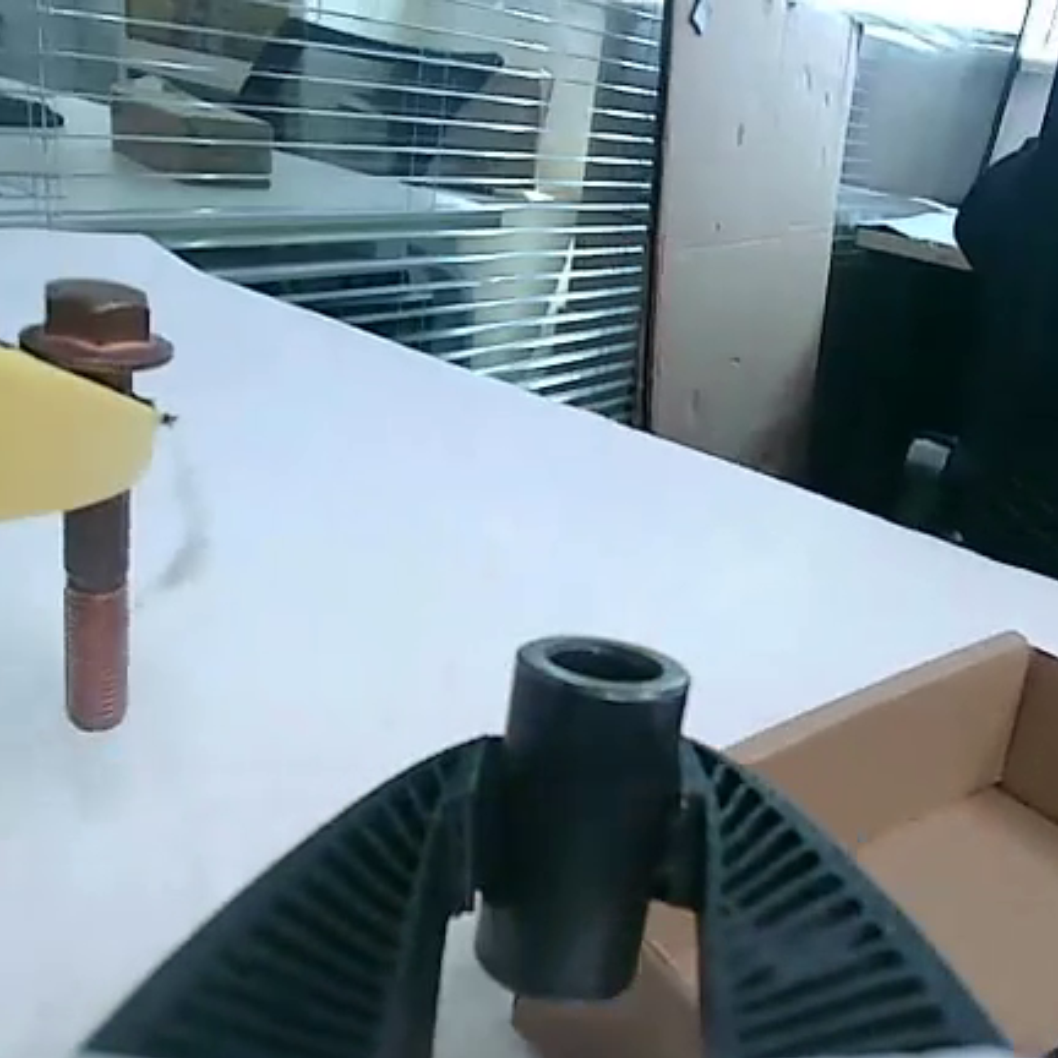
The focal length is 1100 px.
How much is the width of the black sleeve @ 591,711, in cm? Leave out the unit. 2
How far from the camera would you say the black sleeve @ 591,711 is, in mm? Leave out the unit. 115
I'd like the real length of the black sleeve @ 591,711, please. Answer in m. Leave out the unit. 0.04
